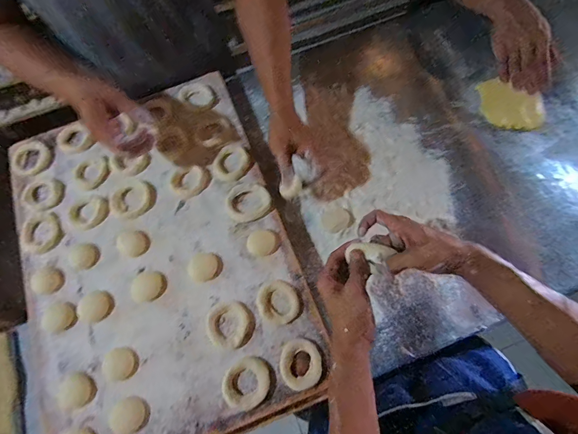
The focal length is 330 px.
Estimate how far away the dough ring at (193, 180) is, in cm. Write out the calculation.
Endpoints: (170, 180), (211, 180)
Physical size ≈ 7.1 cm
Size in pixels = 211 − 170 = 41 px
Depth = focal length × physical size ÷ size in pixels = 330 × 7.1 ÷ 41 = 57.1 cm
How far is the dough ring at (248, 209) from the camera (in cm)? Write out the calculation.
Endpoints: (225, 203), (272, 203)
Physical size ≈ 7.8 cm
Size in pixels = 272 − 225 = 47 px
Depth = focal length × physical size ÷ size in pixels = 330 × 7.8 ÷ 47 = 54.8 cm
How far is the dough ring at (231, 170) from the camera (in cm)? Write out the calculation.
Endpoints: (213, 162), (251, 162)
Physical size ≈ 6.6 cm
Size in pixels = 251 − 213 = 38 px
Depth = focal length × physical size ÷ size in pixels = 330 × 6.6 ÷ 38 = 57.3 cm
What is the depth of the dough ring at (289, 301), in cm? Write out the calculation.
Endpoints: (256, 303), (302, 303)
Physical size ≈ 6.9 cm
Size in pixels = 302 − 256 = 46 px
Depth = focal length × physical size ÷ size in pixels = 330 × 6.9 ÷ 46 = 49.5 cm
